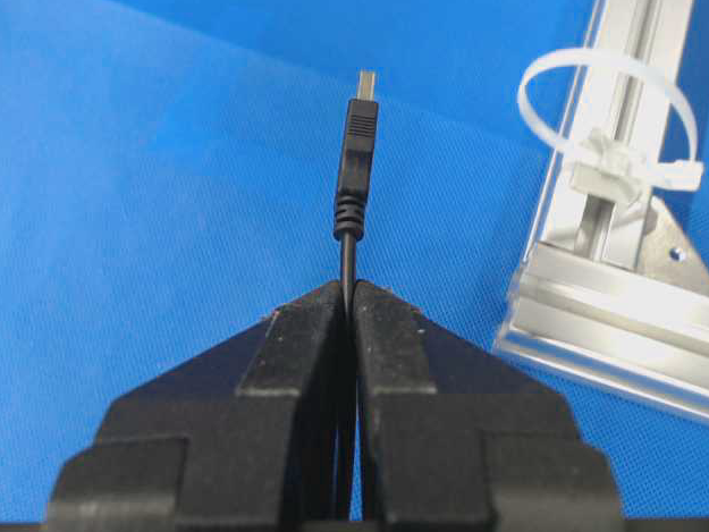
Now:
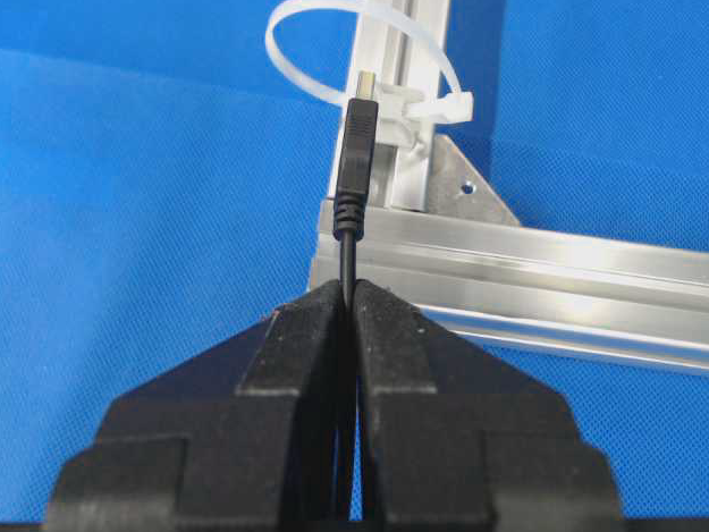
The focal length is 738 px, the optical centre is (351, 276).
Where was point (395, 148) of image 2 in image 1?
[611, 203]
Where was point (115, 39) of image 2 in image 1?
[329, 49]
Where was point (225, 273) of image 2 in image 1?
[412, 296]
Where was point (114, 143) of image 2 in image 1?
[318, 150]
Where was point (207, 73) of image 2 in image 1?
[414, 95]
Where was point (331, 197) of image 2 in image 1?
[544, 243]
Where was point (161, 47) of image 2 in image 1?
[373, 63]
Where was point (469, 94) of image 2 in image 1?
[700, 165]
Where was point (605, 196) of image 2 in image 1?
out of view
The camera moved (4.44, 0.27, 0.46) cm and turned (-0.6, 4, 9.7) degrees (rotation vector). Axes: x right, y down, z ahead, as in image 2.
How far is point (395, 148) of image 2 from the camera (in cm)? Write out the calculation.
Match in image 1: (611, 203)
Lens distortion: small
Without the rotation = (611, 203) rotated by (0.6, -4, -9.7) degrees = (539, 159)
Parallax in x = 539 - 395 = 144 px
Pixels from centre = 539 - 351 = 188 px
Depth = (focal length · move right - pixels from centre · move ahead) / parallax = (738 · 4.44 - 188 · 0.46) / 144 = (3276.72 - 86.48) / 144 = 3190.24 / 144 = 22.2 cm
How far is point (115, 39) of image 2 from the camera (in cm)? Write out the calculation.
Match in image 1: (329, 49)
Lens distortion: small
Without the rotation = (329, 49) rotated by (0.6, -4, -9.7) degrees = (238, 50)
Parallax in x = 238 - 115 = 123 px
Pixels from centre = 238 - 351 = -113 px
Depth = (focal length · move right - pixels from centre · move ahead) / parallax = (738 · 4.44 - (-113) · 0.46) / 123 = (3276.72 - (-51.98)) / 123 = 3328.7 / 123 = 27.1 cm
